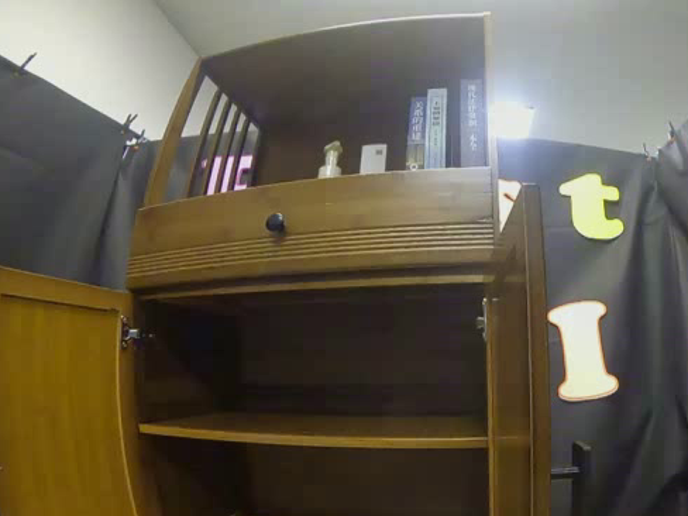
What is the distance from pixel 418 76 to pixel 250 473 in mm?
1029

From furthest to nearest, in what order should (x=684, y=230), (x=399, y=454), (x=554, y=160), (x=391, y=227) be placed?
(x=554, y=160) > (x=684, y=230) > (x=399, y=454) > (x=391, y=227)

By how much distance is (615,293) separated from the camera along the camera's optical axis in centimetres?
117.3

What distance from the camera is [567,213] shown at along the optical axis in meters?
1.326

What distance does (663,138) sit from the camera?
4.519ft

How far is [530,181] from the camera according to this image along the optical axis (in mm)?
1402

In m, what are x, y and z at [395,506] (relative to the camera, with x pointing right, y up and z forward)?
(0.079, -0.592, 0.823)

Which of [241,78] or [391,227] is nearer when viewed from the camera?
[391,227]

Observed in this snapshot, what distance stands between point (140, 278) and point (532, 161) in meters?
1.291

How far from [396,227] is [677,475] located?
1.075m

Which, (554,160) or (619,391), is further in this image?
(554,160)

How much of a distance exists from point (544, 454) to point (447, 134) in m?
0.672

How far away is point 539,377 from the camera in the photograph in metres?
0.225

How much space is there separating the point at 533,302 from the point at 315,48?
0.808 m

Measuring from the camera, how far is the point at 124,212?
4.536ft

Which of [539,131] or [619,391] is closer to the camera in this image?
[619,391]

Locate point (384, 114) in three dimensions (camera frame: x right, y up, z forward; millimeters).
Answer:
(72, 383, 1024)

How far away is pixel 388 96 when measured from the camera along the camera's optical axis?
0.955 m

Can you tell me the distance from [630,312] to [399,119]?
916mm

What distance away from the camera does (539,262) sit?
24.6 centimetres

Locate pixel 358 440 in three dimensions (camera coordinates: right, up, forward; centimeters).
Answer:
(0.9, -24.8, 51.1)

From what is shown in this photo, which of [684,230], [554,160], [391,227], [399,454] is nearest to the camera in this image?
[391,227]

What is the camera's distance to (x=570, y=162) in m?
1.417
